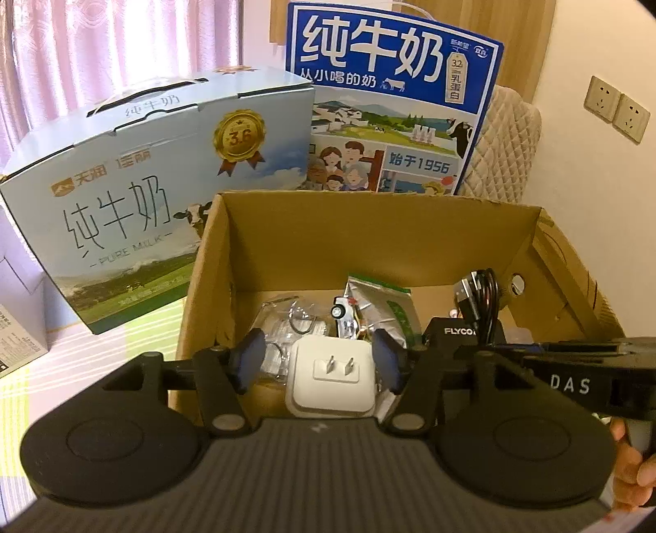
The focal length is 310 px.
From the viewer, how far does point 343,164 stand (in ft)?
1.13

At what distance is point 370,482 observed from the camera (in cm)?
4.4

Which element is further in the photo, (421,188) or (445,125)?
(421,188)

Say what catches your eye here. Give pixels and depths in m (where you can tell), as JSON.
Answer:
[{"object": "clear bag", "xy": [287, 324]}, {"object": "toy car", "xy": [342, 316], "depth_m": 0.245}, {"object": "open cardboard box", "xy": [369, 230], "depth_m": 0.268}, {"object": "white plug adapter", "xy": [332, 375], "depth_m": 0.192}]

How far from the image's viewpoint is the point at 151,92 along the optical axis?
20.9cm

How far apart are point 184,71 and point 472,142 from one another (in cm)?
100.1

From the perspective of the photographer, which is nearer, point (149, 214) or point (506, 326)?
point (149, 214)

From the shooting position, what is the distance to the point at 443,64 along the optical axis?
0.24m

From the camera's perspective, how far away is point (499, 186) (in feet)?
1.96

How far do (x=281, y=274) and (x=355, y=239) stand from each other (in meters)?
0.08

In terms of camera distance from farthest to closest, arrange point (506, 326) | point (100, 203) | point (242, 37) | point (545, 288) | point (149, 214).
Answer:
point (242, 37) > point (506, 326) > point (545, 288) > point (149, 214) > point (100, 203)

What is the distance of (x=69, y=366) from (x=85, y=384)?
0.03m

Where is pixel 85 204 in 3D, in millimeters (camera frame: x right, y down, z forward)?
(-175, -42, 177)

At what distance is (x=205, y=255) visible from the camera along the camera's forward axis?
184 mm

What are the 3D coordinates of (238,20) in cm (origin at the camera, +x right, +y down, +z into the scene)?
(-27.8, -82.4, 78.0)

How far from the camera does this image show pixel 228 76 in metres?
0.23

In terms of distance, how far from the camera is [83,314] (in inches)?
9.13

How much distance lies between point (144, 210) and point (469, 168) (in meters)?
0.51
